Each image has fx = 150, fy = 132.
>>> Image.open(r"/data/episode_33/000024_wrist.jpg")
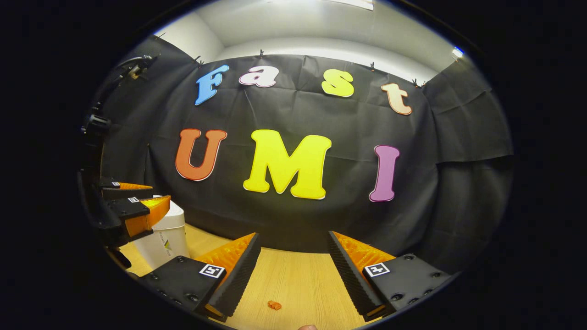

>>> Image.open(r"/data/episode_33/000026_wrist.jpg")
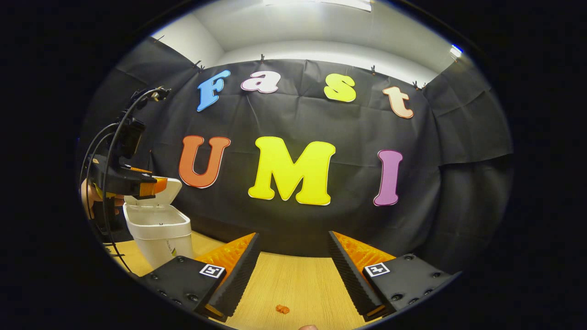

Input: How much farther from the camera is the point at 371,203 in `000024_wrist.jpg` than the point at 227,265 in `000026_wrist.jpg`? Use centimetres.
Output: 53.9
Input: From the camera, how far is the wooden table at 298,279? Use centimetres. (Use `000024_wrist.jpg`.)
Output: 41.9
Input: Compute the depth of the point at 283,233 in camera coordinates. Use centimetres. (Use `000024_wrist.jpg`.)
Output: 62.2
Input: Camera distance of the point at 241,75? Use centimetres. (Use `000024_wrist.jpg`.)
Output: 64.8
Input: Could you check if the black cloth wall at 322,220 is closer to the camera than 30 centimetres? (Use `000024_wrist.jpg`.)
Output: no
